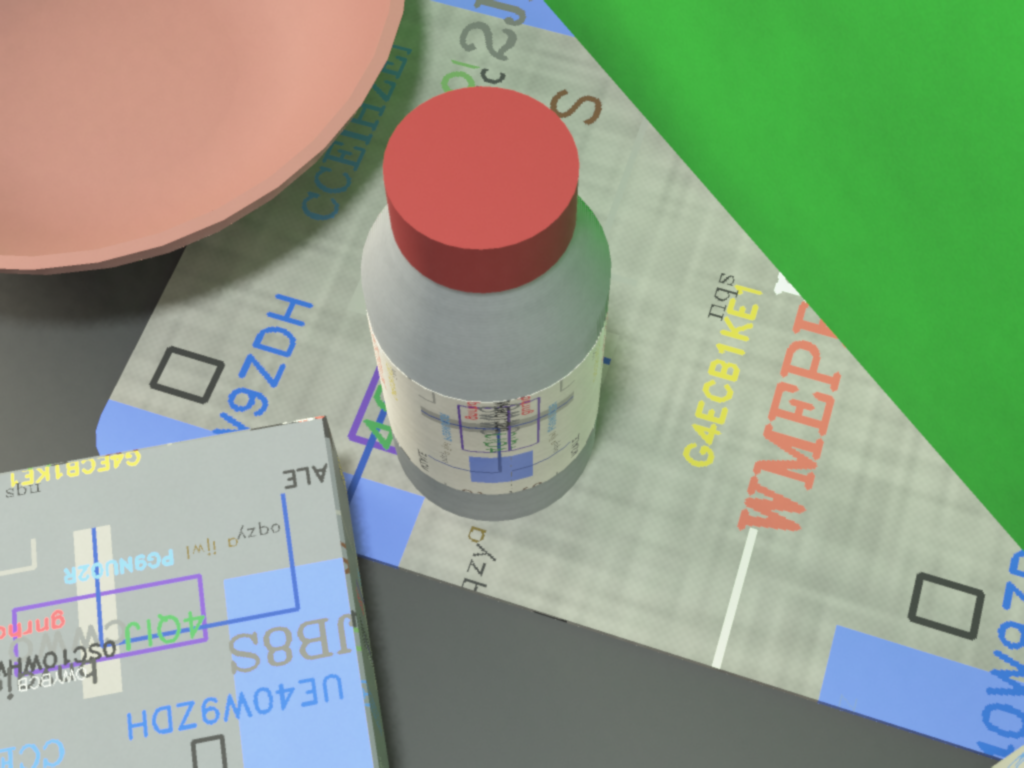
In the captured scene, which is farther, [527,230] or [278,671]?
[278,671]

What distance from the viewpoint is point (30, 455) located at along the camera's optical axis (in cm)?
30.4

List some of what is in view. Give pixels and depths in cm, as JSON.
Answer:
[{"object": "bottle", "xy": [487, 303], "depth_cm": 22.6}]

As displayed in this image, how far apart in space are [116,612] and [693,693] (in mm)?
111

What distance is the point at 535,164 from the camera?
0.218 meters

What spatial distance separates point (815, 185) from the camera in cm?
28.7

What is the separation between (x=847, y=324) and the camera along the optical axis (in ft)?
1.002

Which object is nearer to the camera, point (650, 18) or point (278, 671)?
point (278, 671)

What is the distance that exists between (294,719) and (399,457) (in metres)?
0.069

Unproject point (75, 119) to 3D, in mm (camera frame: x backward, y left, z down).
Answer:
(-336, 102, -62)

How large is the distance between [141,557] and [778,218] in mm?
149

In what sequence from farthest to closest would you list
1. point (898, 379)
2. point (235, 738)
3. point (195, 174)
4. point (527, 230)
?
1. point (195, 174)
2. point (898, 379)
3. point (235, 738)
4. point (527, 230)

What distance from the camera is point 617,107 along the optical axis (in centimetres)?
34.1

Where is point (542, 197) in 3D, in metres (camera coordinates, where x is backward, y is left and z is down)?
(-0.216, -0.005, -0.028)

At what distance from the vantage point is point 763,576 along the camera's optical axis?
28.9cm

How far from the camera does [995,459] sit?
28.1 centimetres

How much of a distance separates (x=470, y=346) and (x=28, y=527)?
0.301 feet

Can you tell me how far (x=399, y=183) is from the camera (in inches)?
8.55
